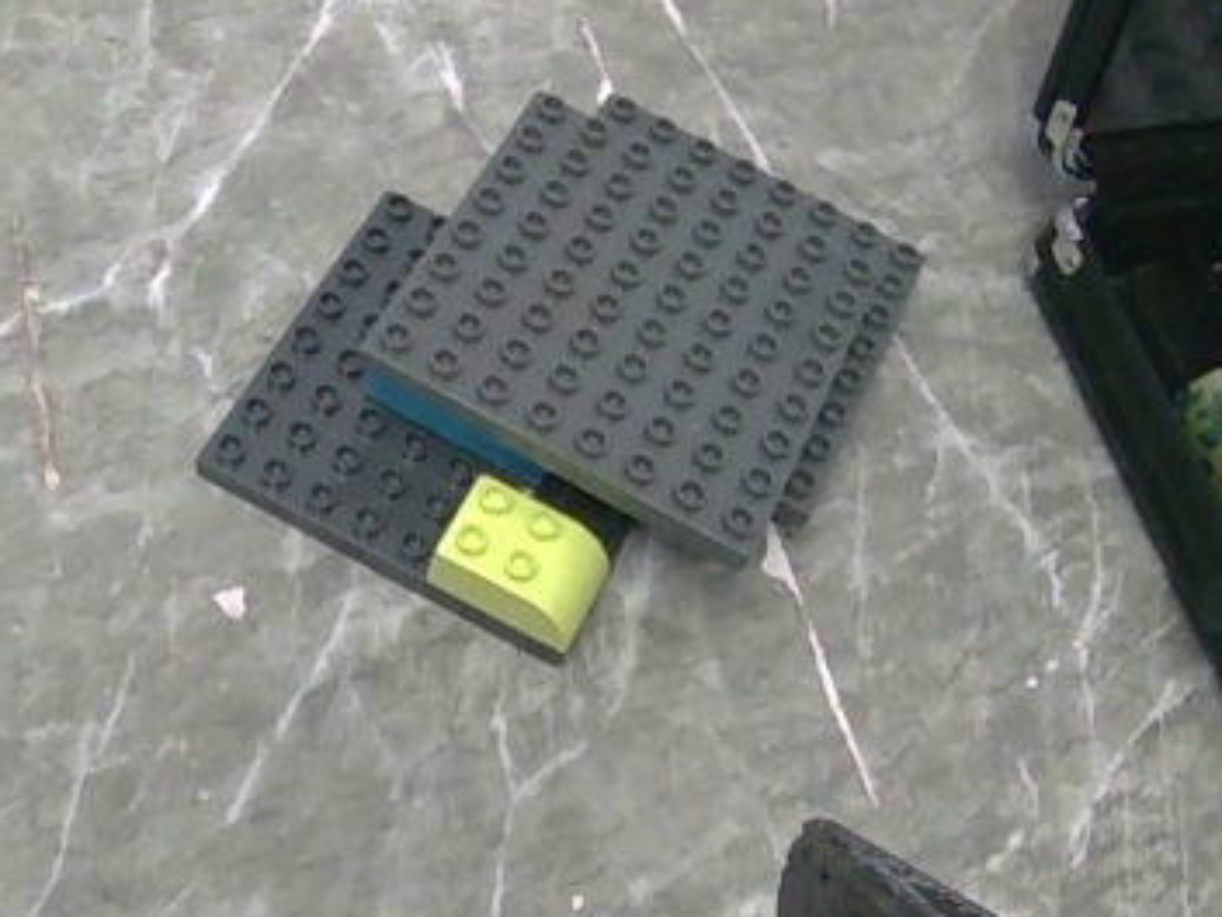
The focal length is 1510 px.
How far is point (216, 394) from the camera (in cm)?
48.3
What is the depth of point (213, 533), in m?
0.463
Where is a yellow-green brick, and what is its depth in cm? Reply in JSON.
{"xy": [522, 564], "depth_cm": 44.0}
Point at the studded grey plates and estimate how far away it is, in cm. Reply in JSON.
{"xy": [633, 345], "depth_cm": 45.4}
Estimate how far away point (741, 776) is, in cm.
45.7
